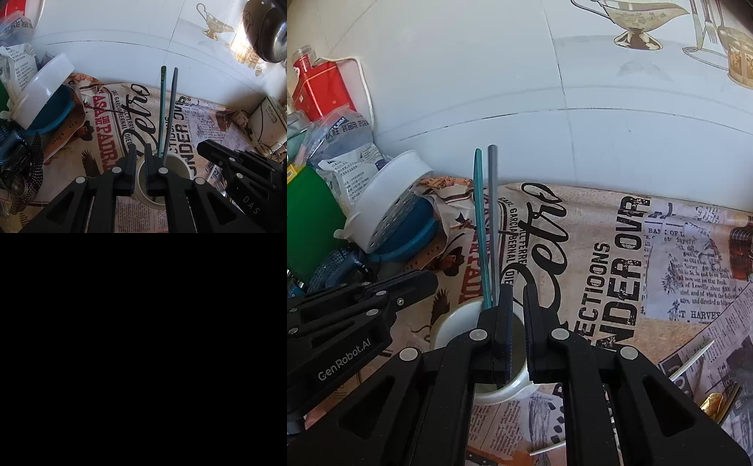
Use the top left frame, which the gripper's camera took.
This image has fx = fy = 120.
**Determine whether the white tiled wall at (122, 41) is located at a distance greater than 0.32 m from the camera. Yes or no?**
no

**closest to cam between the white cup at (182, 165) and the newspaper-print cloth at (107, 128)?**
The white cup is closer to the camera.

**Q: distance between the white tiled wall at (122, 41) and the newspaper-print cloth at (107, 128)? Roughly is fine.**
~0.21 m

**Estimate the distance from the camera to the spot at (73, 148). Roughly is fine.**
Roughly 0.22 m.

